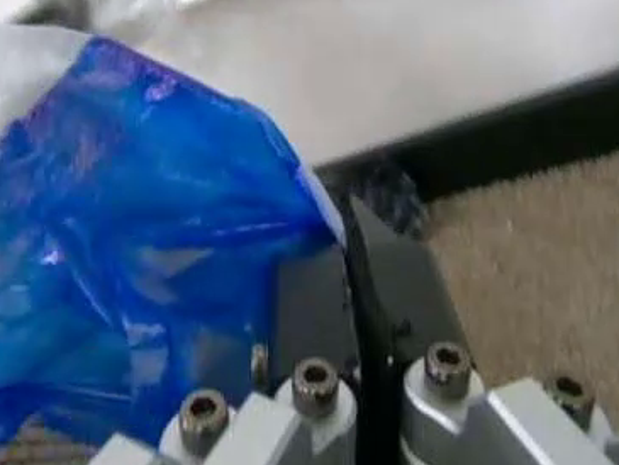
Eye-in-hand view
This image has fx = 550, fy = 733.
Which of these is closer to the viewer: the spot at pixel (513, 370) or the spot at pixel (457, 82)? Reply in plain English.
Answer:
I'd say the spot at pixel (513, 370).
Which of these is closer to the viewer: the spot at pixel (584, 33) or the spot at pixel (319, 82)? Reply in plain English.
Answer:
I'd say the spot at pixel (584, 33).
Tell me the distance from the viewpoint to the spot at pixel (487, 58). [millimeters] Reply in plain English.
Answer:
Its depth is about 399 mm.
What's the distance to the spot at pixel (234, 56) from the camera position? [millimeters] Reply in plain English.
Answer:
453 mm.
How far apart are the spot at pixel (584, 33) and the spot at pixel (513, 370) in real space, point to point? [millimeters] Reply in plain English.
Answer:
I get 175 mm.
